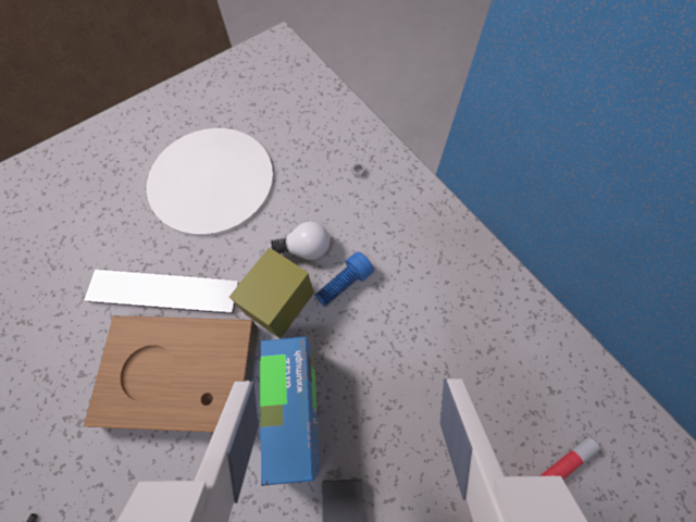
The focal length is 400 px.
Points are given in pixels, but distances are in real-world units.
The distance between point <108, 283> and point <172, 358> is 7.7 centimetres.
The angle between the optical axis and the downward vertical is 23°.
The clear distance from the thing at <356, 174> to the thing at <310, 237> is 5.4 centimetres.
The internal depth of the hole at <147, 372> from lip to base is 0.3 centimetres.
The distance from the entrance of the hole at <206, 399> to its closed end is 0.9 centimetres.
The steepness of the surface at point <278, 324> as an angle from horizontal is 90°.
